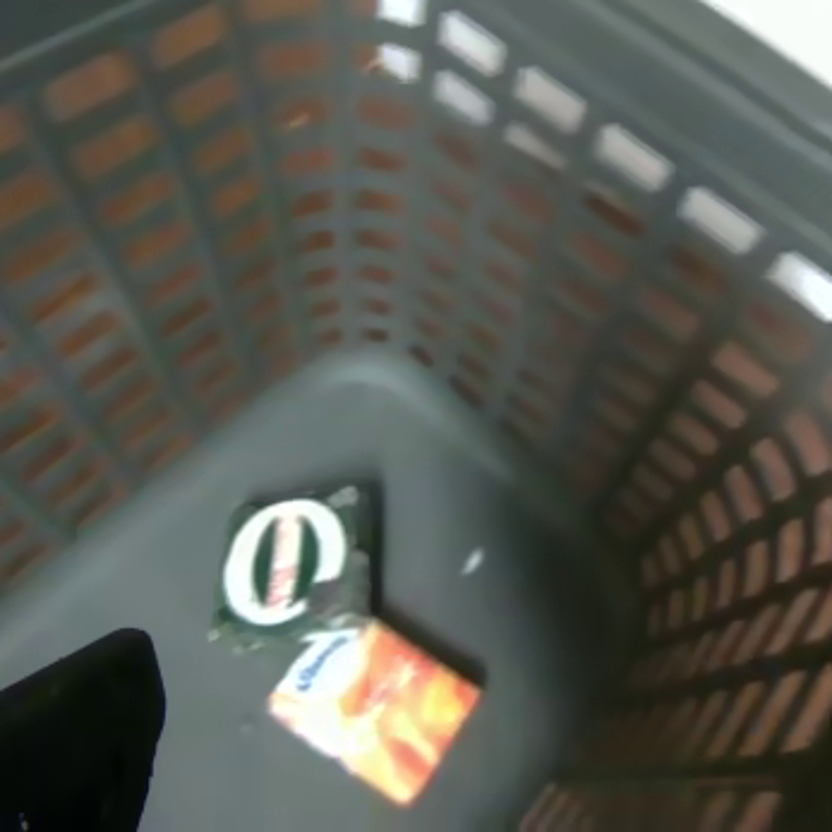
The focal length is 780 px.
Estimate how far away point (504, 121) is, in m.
0.272
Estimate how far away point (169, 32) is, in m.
0.235
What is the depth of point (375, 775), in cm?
31.6
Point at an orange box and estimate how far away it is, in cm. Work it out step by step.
Position in the image: (370, 701)
Edge pixels: (302, 655), (444, 750)
Apparent size = √((444 − 302)² + (750 − 655)²) = 171 px
Physical size ≈ 7.2 cm
Distance from the camera = focal length × physical size / apparent size = 780 × 7.2 / 171 = 32.8 cm
